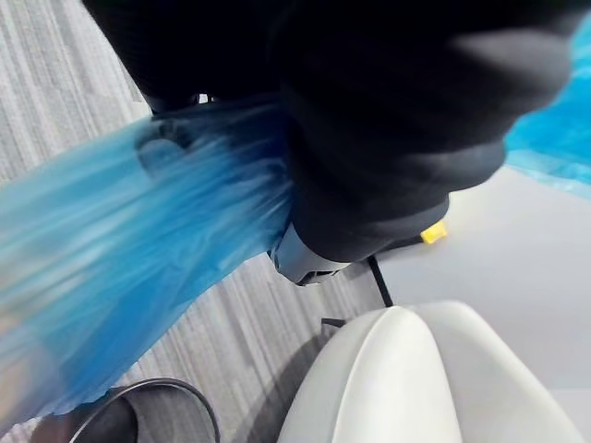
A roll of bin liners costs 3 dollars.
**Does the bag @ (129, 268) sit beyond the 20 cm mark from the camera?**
Nope

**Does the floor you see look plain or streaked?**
The floor looks streaked, with a grey wood-like grain.

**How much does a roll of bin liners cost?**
A roll of bin liners costs 3 dollars.

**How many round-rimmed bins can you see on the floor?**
Just one.

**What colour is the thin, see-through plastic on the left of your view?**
The see-through plastic is blue.

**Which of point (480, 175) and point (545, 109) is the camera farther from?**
Point (545, 109)

